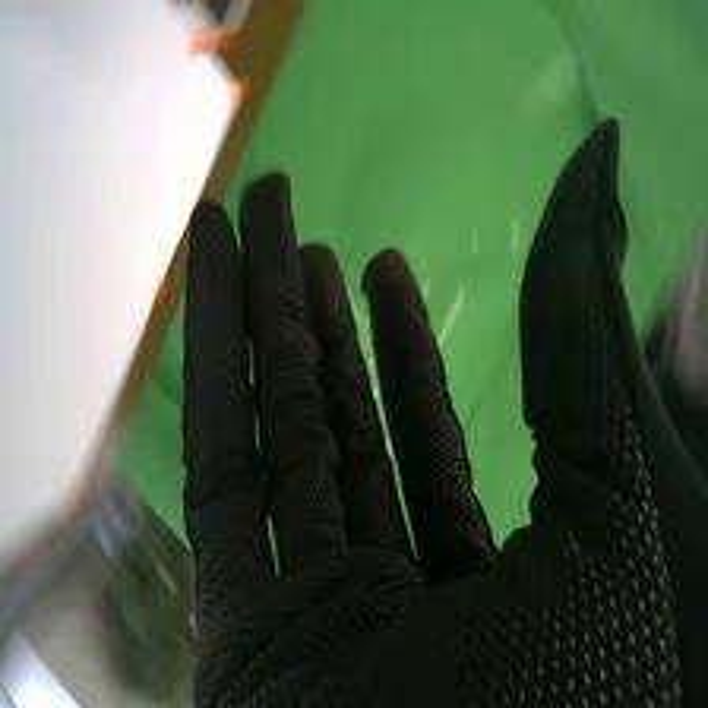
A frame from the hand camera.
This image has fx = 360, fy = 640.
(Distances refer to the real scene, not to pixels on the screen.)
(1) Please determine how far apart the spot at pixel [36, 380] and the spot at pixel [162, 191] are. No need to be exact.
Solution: Roughly 5 in
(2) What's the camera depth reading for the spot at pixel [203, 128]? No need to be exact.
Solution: Roughly 13 in
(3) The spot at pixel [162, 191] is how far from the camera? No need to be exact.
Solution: Roughly 12 in
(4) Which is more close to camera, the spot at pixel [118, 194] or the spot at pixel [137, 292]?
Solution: The spot at pixel [118, 194]
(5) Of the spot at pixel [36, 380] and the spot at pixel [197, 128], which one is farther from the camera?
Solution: The spot at pixel [197, 128]
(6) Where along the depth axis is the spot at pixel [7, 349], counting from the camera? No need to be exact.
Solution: Roughly 8 in
